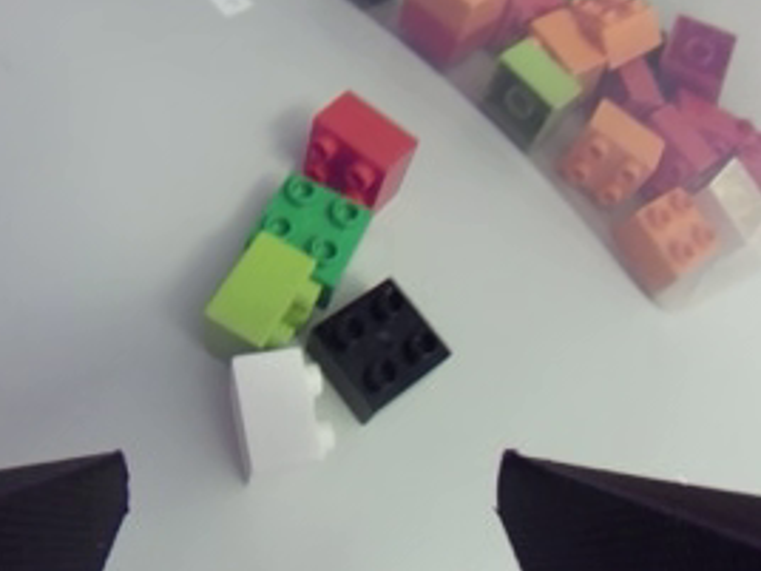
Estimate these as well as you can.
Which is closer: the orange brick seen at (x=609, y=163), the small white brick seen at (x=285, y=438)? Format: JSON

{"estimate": "small white brick"}

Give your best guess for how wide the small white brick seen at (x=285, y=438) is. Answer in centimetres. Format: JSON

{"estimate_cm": 2.1}

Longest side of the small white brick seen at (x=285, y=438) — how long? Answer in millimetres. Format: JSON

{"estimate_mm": 31}

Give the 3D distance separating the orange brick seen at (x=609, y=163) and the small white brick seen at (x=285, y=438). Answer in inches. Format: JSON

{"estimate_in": 6.0}

